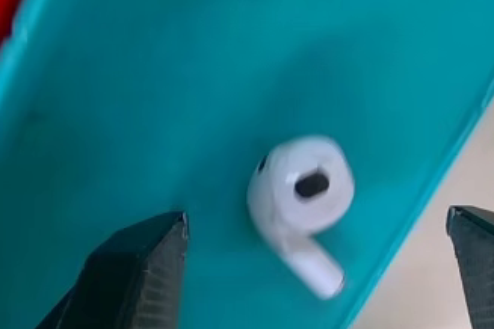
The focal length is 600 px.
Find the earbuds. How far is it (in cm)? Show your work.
Location: (304, 198)
Opposite edges: (292, 268), (307, 138)
Span in the image = √((307 − 292)² + (268 − 138)²) = 131 px
True span ≈ 2.9 cm
Distance from the camera = focal length × true span ÷ span in the image = 600 × 2.9 ÷ 131 = 13.3 cm
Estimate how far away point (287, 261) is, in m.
0.135
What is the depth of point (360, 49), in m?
0.133
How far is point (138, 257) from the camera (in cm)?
7.5
